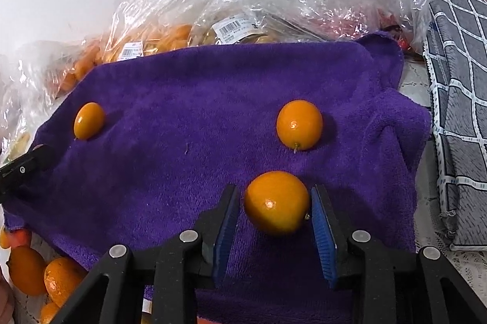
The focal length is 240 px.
What's nearer the camera in this picture, the kumquat or the purple towel? Answer in a sentence. Answer: Looking at the kumquat and the purple towel, what sits nearer the lens is the kumquat.
Exceeds 0.01 m in width: the kumquat? Write 1 for yes and 0 for no. Answer: 1
What's the length of the vector from the purple towel near (192, 99) to the kumquat near (277, 202) (meters)? Answer in a sentence. Answer: The straight-line distance between the purple towel and the kumquat is 0.150 m.
